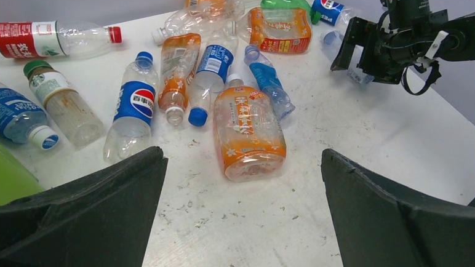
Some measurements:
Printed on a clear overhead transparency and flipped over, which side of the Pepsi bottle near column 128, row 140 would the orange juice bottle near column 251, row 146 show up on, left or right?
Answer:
Left
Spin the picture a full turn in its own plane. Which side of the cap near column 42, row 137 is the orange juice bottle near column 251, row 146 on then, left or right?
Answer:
Right
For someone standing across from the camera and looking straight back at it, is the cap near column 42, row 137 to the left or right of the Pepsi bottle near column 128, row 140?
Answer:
Right
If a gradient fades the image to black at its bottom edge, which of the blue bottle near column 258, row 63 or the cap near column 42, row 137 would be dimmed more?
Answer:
The cap
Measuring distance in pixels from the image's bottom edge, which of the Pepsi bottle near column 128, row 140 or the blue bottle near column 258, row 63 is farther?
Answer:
The blue bottle
